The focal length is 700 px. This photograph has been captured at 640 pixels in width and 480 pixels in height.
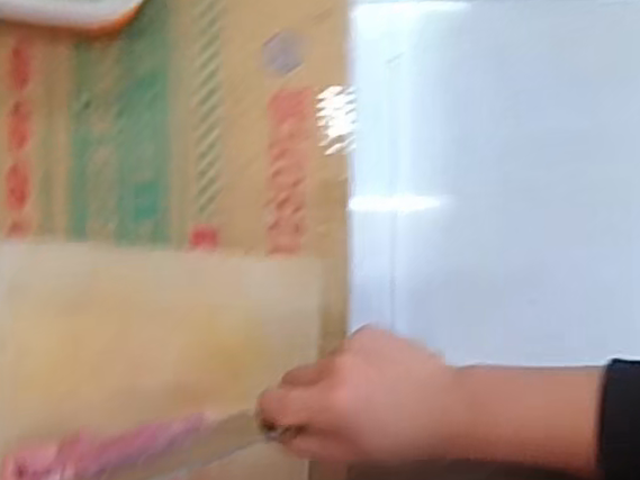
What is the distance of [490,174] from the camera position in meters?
1.56

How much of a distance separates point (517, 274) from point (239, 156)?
1031mm

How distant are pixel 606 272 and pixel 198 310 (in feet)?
3.74

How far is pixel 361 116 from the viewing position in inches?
61.66

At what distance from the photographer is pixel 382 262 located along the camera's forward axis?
60.37 inches

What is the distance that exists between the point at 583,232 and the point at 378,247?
43.1cm

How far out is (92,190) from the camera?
0.65 metres

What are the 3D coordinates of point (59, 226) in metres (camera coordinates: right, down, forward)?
(-0.246, -0.009, 0.648)

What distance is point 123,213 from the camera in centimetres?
64.8

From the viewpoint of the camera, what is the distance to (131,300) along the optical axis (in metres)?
0.63

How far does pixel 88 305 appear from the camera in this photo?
0.63 meters

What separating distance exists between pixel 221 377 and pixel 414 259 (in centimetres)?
98.7

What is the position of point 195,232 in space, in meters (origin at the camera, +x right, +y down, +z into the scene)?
(-0.116, -0.003, 0.642)

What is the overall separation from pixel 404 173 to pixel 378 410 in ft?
3.86

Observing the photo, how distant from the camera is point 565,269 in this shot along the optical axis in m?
1.53

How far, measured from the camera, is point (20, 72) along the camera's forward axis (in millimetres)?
677

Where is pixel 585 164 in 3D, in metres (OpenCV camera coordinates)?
(0.547, -0.143, 1.536)

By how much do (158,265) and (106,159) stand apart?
0.11m
